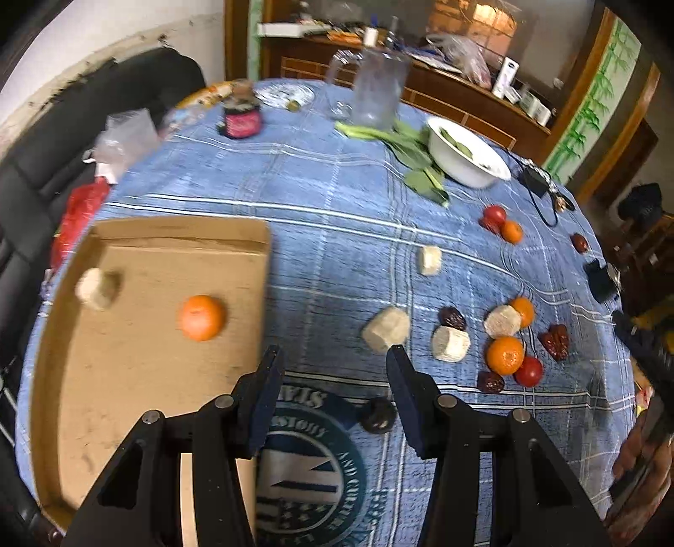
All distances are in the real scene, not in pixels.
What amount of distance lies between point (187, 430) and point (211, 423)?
1.3cm

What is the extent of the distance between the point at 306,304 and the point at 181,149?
0.289m

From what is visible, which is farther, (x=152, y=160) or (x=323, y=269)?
(x=152, y=160)

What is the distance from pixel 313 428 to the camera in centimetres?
16.1

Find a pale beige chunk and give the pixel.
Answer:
[97, 288]

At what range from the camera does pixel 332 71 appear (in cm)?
28.2

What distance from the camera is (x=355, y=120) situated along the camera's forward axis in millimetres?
355

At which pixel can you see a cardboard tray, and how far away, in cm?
(139, 379), 14.8 cm

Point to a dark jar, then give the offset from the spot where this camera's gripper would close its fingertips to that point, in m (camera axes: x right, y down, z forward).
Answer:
[241,118], offset (-0.133, -0.267, 0.161)

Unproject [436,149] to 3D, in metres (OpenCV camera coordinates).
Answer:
(0.143, -0.191, 0.314)

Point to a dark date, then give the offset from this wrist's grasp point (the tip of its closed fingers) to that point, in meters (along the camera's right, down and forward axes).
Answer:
[378, 415], offset (0.029, 0.054, 0.027)

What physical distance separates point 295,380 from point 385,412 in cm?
6.8

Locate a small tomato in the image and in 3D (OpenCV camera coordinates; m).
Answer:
[529,371], at (0.181, 0.083, 0.183)

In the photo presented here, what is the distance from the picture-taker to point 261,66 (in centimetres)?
85.5

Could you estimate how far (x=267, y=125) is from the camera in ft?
1.141

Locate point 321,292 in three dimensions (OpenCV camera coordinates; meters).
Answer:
(-0.012, 0.008, 0.217)

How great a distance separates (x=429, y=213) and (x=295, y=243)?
0.154 m

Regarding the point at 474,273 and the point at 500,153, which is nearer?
the point at 474,273

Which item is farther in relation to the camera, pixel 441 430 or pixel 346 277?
pixel 346 277

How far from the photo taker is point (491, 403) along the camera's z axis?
0.185 m

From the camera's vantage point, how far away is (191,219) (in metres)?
0.189

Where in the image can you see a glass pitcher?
(377, 94)

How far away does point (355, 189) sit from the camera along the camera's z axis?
0.264 m
